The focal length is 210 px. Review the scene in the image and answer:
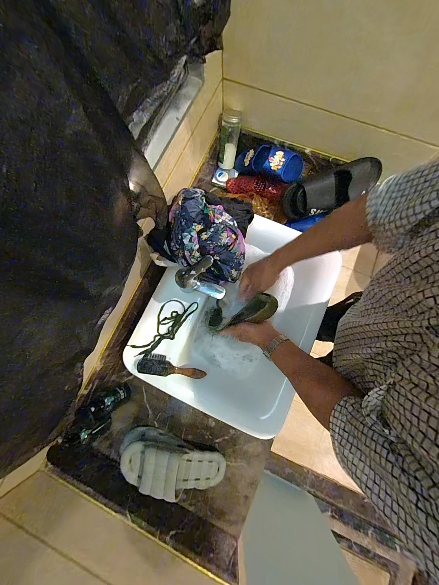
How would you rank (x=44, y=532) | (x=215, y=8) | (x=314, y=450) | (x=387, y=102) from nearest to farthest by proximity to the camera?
(x=215, y=8), (x=44, y=532), (x=387, y=102), (x=314, y=450)

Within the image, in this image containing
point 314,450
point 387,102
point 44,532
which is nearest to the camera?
point 44,532

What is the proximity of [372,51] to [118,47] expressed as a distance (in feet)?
1.685

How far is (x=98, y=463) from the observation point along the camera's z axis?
0.618 meters

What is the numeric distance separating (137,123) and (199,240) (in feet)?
0.722

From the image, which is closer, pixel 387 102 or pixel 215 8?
pixel 215 8

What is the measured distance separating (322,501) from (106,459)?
1.404m

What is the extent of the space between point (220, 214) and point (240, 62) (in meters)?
0.417

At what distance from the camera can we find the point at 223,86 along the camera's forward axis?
598 mm

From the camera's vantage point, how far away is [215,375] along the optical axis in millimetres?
601

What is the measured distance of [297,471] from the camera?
1.286 metres

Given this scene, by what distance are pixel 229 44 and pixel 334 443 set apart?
882 millimetres

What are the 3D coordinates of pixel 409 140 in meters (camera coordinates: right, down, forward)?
(0.496, -0.397, 0.551)

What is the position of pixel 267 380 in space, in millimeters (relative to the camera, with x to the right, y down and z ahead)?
(135, 248, 593)

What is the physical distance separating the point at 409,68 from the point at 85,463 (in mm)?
1243

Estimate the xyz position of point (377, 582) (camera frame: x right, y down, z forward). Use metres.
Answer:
(0.871, 1.596, 1.162)

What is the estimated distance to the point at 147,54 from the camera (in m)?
0.302

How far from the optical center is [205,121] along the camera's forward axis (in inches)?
27.05

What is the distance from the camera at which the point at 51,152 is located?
28.8 centimetres

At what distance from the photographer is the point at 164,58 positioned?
321mm

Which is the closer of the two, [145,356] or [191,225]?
[191,225]

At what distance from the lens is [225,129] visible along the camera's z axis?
67.9cm

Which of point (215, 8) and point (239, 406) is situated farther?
point (239, 406)
